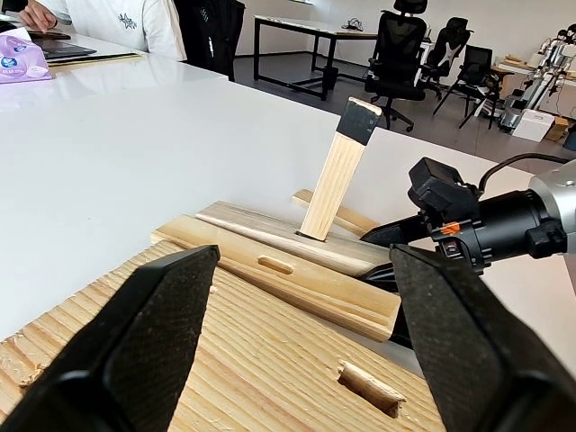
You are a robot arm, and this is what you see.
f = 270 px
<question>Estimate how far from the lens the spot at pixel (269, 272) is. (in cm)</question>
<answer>Looks like 22.2cm.</answer>
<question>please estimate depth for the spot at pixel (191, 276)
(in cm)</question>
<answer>Depth: 7.8cm.</answer>
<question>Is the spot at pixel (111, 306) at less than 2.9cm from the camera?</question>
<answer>No.</answer>
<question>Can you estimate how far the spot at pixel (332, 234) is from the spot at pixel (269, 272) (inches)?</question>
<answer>Somewhere around 3.2in.</answer>
